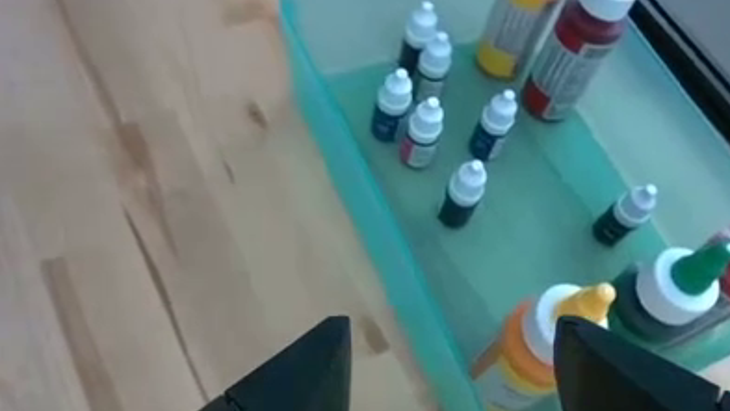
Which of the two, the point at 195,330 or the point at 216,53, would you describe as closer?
the point at 195,330

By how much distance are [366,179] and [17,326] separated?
6.66 inches

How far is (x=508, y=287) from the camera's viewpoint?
1.030 feet

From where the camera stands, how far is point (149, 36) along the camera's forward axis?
371 millimetres

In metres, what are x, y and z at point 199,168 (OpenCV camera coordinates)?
(-0.086, -0.019, 0.329)

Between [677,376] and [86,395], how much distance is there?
0.255m

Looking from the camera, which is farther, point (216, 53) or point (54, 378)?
point (216, 53)

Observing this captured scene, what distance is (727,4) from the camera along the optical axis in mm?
1900

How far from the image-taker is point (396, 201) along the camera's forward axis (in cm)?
33.3

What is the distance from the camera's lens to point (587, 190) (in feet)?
1.156

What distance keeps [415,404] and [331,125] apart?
0.136 meters

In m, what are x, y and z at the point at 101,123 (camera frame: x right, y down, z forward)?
(-0.139, -0.043, 0.336)

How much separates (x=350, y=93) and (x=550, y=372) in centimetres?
21.7

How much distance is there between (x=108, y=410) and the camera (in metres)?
0.262

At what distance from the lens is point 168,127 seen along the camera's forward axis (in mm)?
340

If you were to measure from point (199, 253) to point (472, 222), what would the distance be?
14.4cm

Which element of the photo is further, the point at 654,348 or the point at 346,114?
the point at 346,114

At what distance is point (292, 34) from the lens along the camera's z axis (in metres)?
0.301

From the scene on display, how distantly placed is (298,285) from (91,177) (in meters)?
0.119

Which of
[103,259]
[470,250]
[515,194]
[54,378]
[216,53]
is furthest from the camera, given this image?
[216,53]

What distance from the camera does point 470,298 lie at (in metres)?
0.308

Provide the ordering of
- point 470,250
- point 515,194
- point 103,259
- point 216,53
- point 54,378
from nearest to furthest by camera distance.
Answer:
point 54,378 < point 103,259 < point 470,250 < point 515,194 < point 216,53

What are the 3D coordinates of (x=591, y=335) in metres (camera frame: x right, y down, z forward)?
(0.037, 0.021, 0.094)
